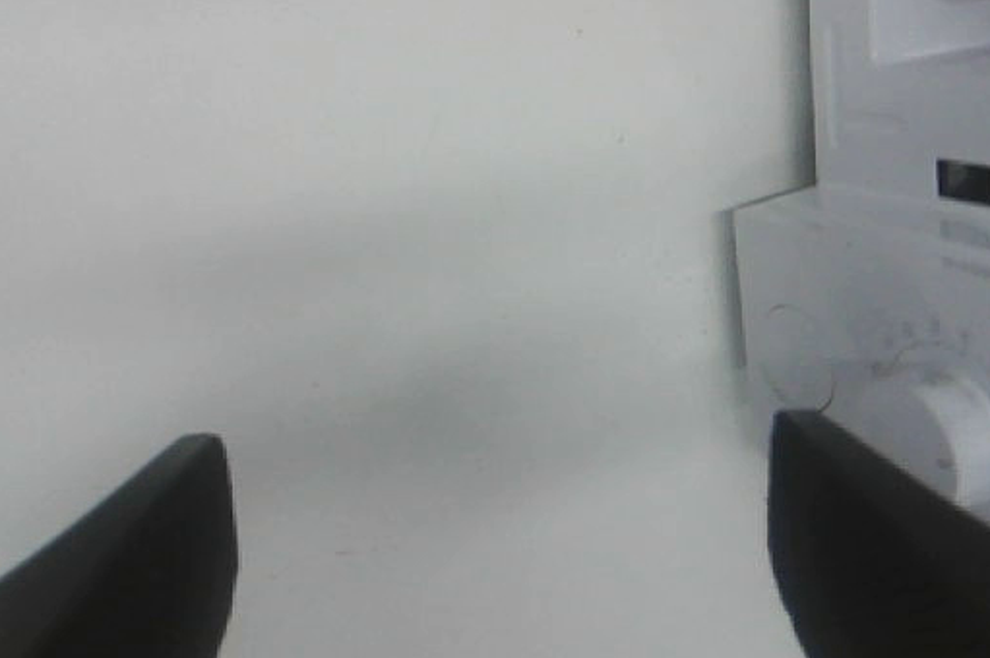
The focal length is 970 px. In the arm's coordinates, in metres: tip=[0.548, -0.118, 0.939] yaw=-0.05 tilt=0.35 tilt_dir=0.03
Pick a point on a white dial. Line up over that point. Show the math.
White dial: pixel (954, 436)
Spot straight below the gripper: (258, 140)
Error right in the picture ≈ 0.144 m
Error up in the picture ≈ -0.053 m
Picture right, in the arm's axes = (cos(yaw), sin(yaw)) = (cos(-0.05), sin(-0.05)) = (0.999, -0.050)
Picture up, in the arm's axes = (-sin(yaw), cos(yaw)) = (0.050, 0.999)
Move = error right * picture right + error up * picture up = 0.144 * (0.999, -0.050) + (-0.053) * (0.050, 0.999) = (0.141, -0.060) m
New position = tip + move = (0.548, -0.118) + (0.141, -0.060) = (0.689, -0.178) m
Distance to move = sqrt(0.141^2 + (-0.060)^2) = 0.153 m
Lined up before the move (within 0.02 m)? 0.153 >= 0.02, so no
